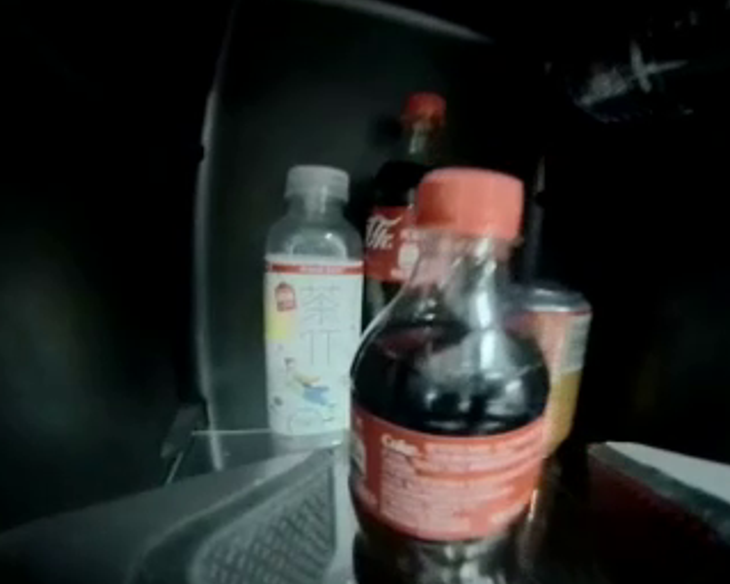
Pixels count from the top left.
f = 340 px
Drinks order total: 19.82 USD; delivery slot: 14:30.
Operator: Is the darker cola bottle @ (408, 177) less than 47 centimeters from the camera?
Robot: Yes.
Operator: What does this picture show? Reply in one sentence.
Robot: Several drink containers, including red-labelled bottles of dark liquid and a bottle with a white label, stand in a dark space in front of a gripper.
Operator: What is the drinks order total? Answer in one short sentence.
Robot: The drinks order total is 19.82 USD.
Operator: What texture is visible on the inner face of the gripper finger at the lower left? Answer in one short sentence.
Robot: It has a criss-cross, mesh-like texture.
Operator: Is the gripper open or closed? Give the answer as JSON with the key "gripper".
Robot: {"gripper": "open"}
